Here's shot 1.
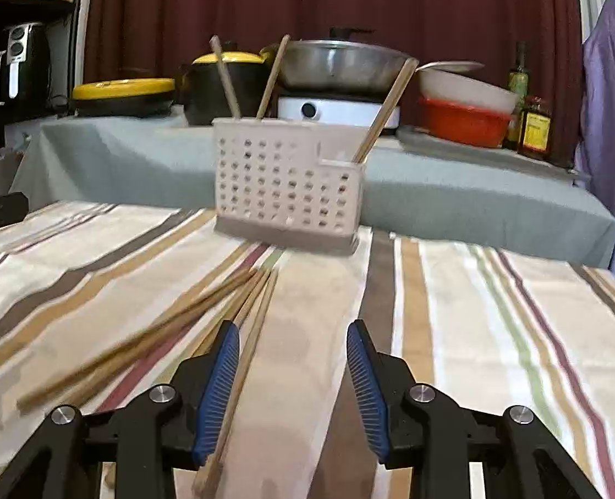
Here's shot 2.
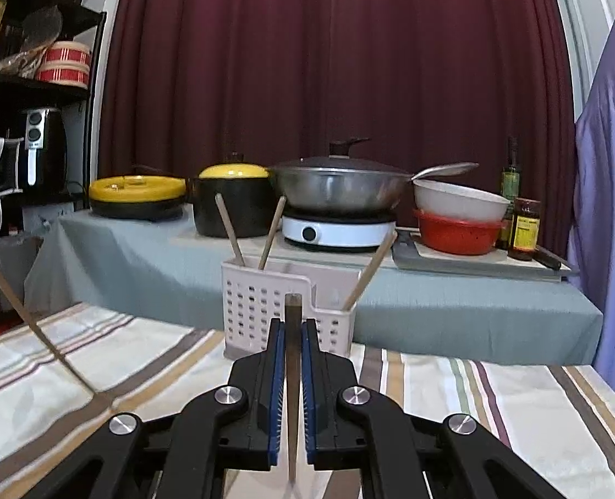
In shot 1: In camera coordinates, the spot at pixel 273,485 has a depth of 5.4 in.
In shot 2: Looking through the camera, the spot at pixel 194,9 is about 40.9 in away.
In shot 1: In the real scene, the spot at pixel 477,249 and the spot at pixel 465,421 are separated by 16.8 in, point to point.
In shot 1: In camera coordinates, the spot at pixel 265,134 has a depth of 14.4 in.
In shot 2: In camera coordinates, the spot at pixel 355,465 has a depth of 2.6 in.
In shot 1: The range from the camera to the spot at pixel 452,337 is 10.1 in.
